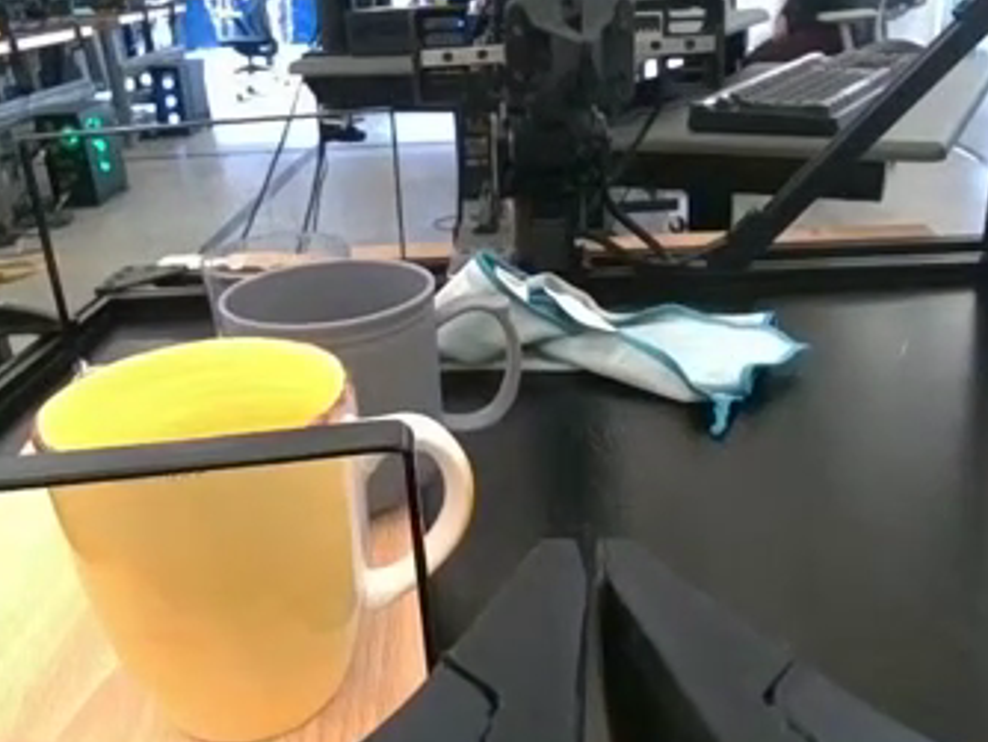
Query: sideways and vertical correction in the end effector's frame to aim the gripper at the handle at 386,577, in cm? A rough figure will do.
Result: 5 left and 10 down
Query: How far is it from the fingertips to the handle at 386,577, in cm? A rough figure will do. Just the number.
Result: 21
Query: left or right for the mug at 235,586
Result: left
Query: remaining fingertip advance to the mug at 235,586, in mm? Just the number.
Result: 126
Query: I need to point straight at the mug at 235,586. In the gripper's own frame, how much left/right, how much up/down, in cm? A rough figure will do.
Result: 8 left and 7 down
